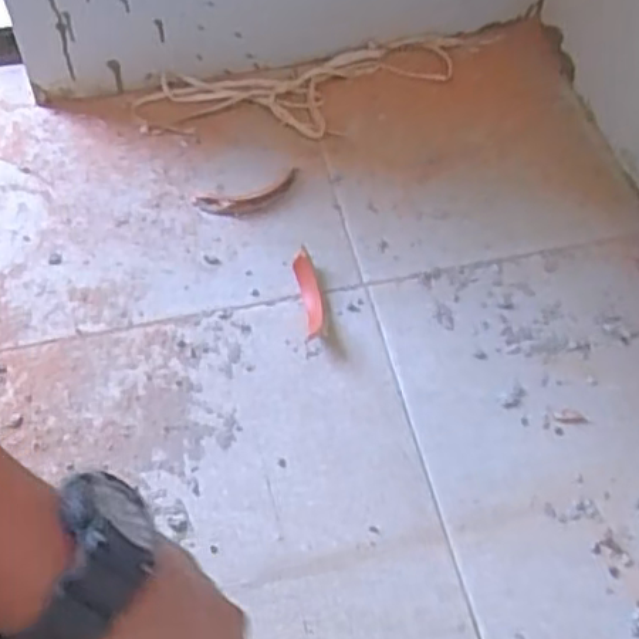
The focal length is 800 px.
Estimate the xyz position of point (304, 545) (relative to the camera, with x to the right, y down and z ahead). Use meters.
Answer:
(-0.010, 0.151, 0.541)

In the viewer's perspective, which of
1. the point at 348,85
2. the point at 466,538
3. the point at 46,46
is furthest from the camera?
the point at 348,85

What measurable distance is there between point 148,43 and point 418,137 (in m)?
0.258

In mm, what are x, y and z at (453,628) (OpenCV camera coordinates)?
(86, 199, 526)

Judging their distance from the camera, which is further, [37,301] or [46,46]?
[46,46]

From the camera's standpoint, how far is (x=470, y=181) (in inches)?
28.12

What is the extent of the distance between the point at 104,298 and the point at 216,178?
0.149 meters

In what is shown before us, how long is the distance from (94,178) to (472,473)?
40.1cm

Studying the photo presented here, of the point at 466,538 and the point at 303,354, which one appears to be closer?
the point at 466,538

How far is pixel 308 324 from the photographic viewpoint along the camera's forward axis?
1.966 ft

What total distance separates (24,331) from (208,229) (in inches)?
6.59

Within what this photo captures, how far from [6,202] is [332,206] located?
0.913 ft

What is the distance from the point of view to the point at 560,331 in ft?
2.103

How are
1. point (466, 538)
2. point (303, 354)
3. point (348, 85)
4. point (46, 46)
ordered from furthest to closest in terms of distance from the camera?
point (348, 85) > point (46, 46) > point (303, 354) > point (466, 538)

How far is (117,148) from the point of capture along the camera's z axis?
0.712 m

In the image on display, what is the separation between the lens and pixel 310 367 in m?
0.613

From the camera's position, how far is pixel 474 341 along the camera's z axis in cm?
63.6

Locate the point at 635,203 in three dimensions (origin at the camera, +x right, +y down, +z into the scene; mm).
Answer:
(281, -103, 715)

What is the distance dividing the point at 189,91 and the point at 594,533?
1.680 ft

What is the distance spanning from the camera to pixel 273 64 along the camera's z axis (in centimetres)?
77.1

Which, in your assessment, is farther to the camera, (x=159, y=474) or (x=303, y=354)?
(x=303, y=354)

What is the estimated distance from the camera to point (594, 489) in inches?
22.72

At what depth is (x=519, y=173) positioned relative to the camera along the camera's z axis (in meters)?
0.724
